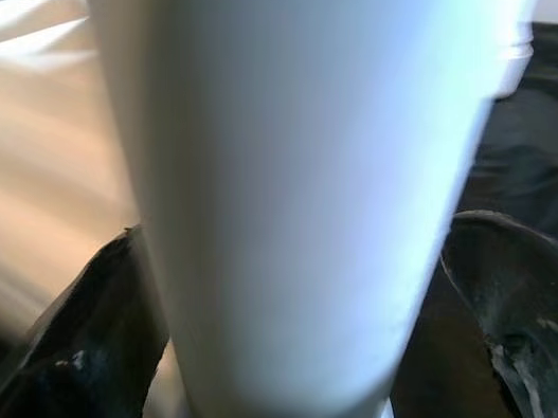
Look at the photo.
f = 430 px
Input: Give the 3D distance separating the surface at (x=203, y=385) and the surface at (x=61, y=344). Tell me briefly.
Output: About 0.9 inches apart.
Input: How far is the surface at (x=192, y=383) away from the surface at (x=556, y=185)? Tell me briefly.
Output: Best guess: 9.4 inches.
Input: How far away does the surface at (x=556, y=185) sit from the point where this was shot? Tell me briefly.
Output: Depth: 9.2 inches.
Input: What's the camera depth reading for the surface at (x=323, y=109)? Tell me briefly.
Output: Maybe 2.1 inches.
